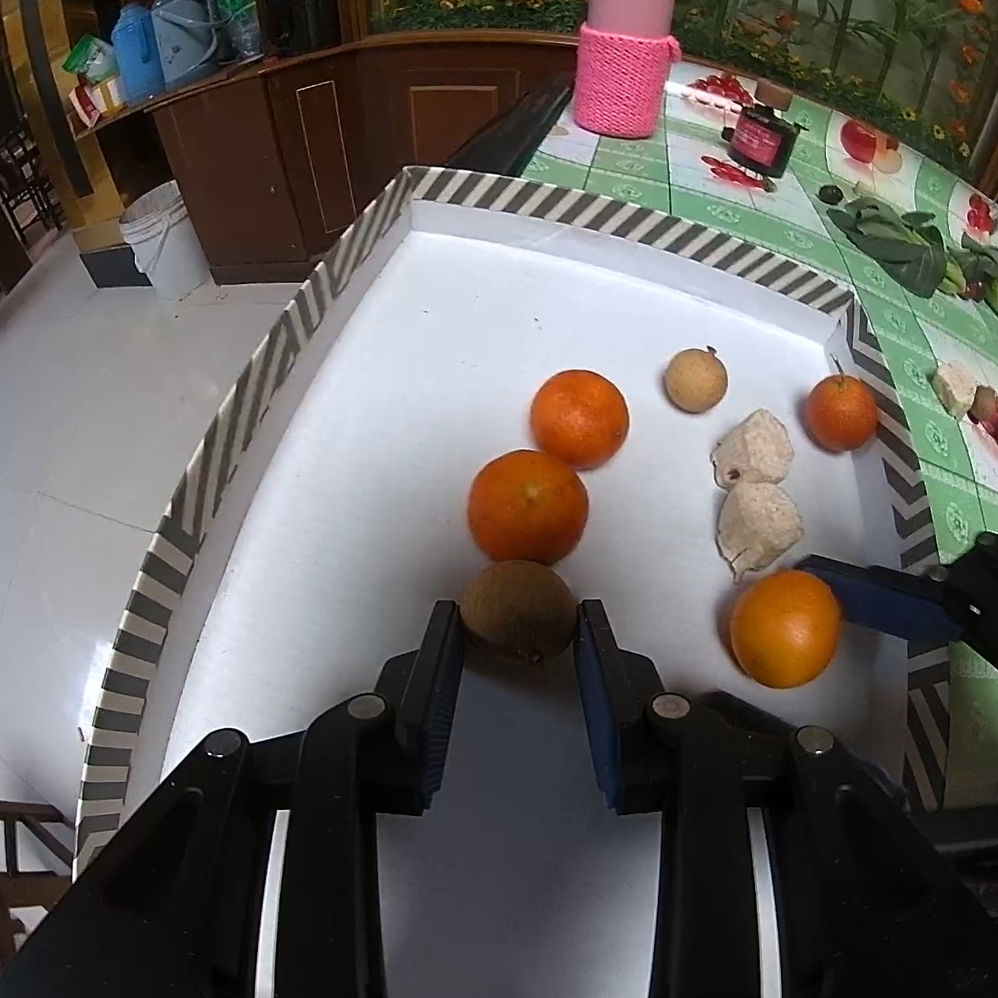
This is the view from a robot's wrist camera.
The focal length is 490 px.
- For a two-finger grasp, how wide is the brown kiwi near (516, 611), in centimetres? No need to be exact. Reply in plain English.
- The physical width of the brown kiwi near (516, 611) comes out to 3 cm.
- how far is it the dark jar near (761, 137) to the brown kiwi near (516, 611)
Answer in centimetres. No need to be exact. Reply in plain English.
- Taking depth into account, the dark jar near (761, 137) and the brown kiwi near (516, 611) are 44 cm apart.
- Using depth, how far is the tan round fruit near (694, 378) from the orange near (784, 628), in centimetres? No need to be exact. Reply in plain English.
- The actual distance between the tan round fruit near (694, 378) and the orange near (784, 628) is close to 9 cm.
